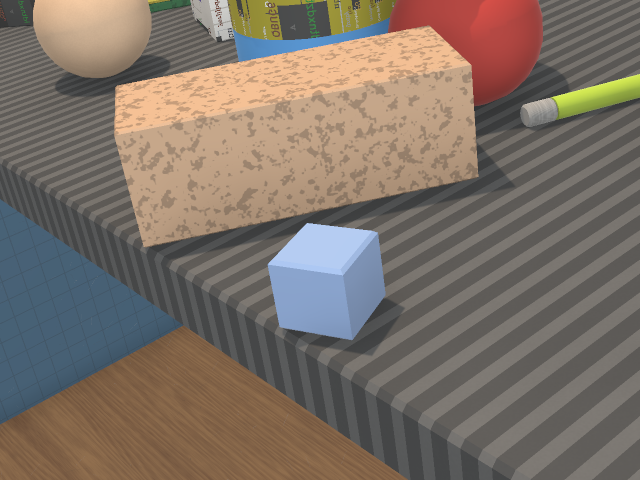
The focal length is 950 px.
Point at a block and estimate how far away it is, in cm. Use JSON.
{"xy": [328, 280], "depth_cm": 28.4}
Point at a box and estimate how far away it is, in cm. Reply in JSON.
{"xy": [295, 133], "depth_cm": 35.4}
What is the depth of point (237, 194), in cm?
36.2
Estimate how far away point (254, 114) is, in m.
0.348
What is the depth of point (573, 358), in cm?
27.1
